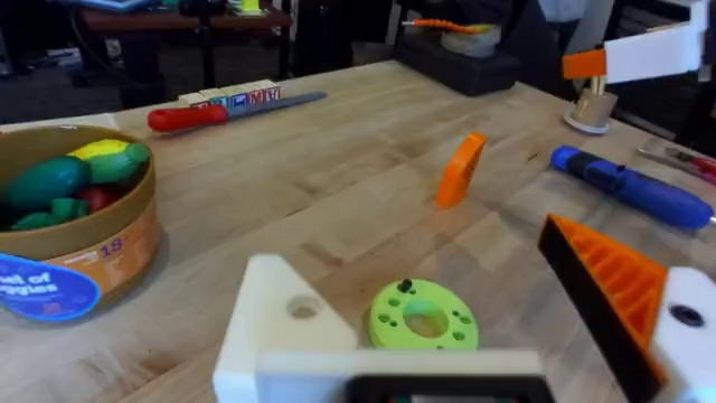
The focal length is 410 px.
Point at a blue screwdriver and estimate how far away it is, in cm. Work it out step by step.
Location: (632, 189)
Endpoints: (624, 203), (637, 170)
Apparent size = √((637 - 624)² + (203 - 170)²) = 35 px
Real size ≈ 4.8 cm
Distance from the camera = focal length · real size / apparent size = 410 · 4.8 / 35 = 56.2 cm
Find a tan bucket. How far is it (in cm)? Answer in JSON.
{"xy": [101, 251], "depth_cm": 27.7}
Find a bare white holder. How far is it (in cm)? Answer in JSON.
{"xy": [280, 325], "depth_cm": 10.3}
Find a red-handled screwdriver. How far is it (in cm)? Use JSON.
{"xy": [236, 112], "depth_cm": 60.1}
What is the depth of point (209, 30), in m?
0.79
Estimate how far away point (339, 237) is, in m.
0.43
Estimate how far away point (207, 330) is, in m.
0.32
